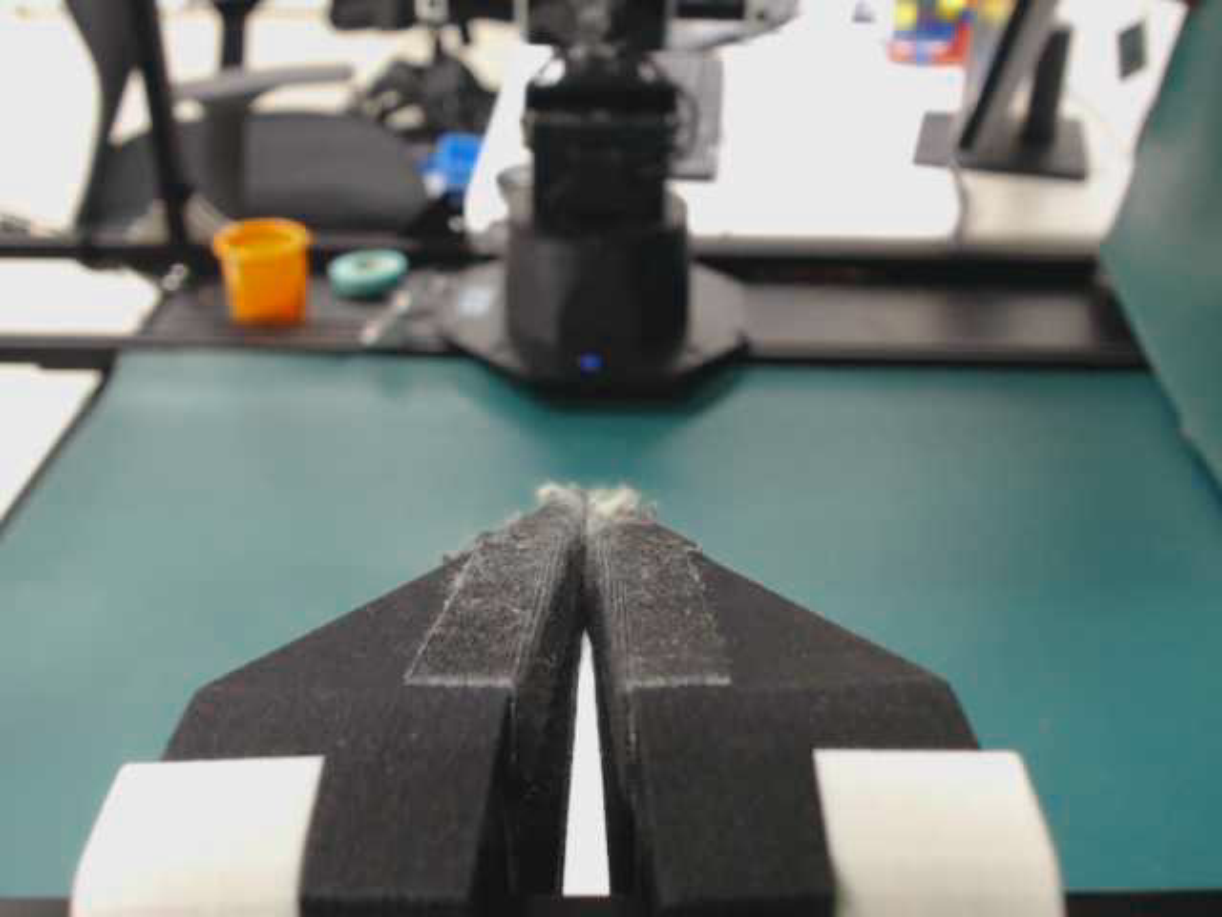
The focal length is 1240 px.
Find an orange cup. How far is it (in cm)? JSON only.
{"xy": [260, 268], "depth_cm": 85.3}
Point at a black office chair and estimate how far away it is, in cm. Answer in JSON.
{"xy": [289, 155], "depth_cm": 193.2}
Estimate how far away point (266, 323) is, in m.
0.870
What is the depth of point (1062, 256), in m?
0.976
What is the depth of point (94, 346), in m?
0.826
